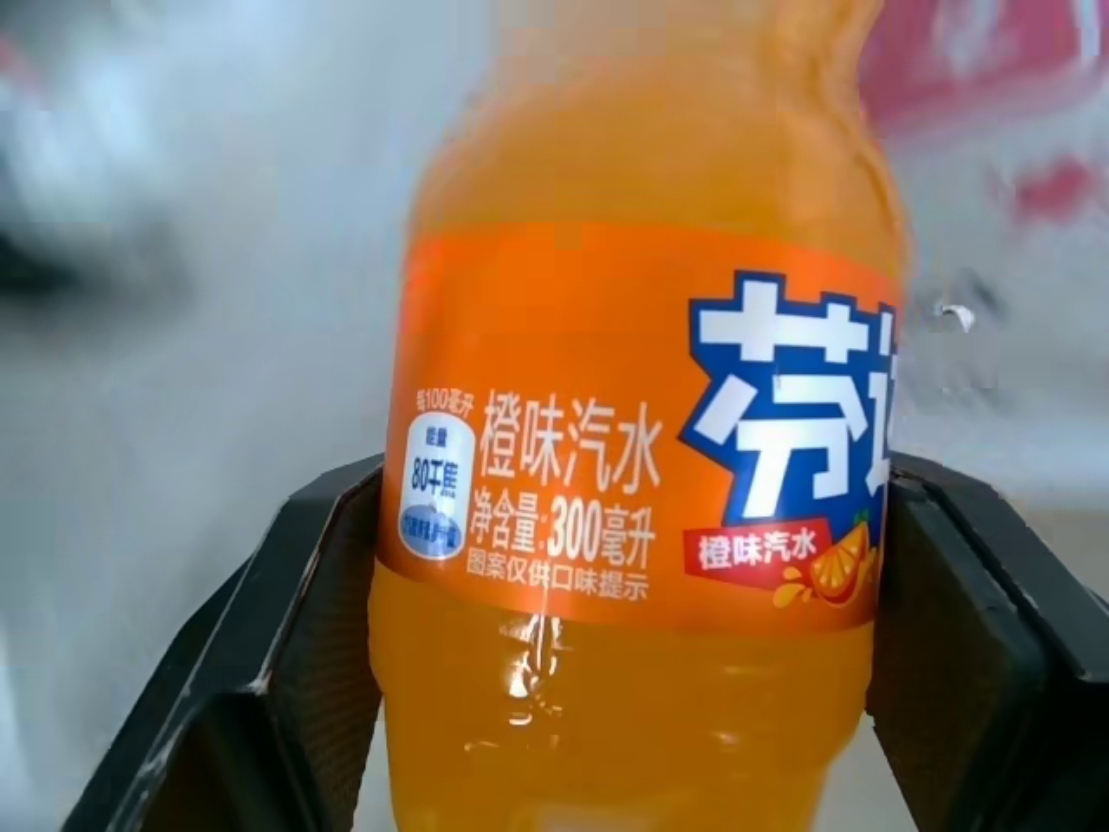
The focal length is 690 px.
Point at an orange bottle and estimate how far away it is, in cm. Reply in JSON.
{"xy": [626, 593], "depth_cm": 6.2}
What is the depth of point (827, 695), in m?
0.068
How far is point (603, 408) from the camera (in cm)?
6.2
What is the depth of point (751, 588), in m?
0.063
